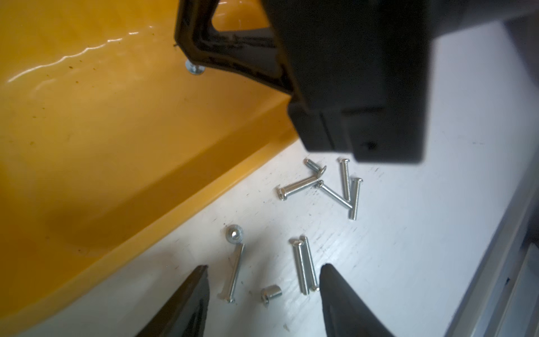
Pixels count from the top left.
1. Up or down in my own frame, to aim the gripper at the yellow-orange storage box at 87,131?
up
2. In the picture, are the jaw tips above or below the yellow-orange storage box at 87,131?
Below.
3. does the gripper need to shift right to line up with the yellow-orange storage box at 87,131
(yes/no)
No.
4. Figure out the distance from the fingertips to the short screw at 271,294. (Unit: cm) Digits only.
3.9
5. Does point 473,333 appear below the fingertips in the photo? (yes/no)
Yes.
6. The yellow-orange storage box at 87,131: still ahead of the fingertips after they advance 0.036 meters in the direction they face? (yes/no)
Yes.
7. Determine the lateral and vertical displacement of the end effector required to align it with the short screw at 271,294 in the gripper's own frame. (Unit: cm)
0.3 to the right; 3.7 down
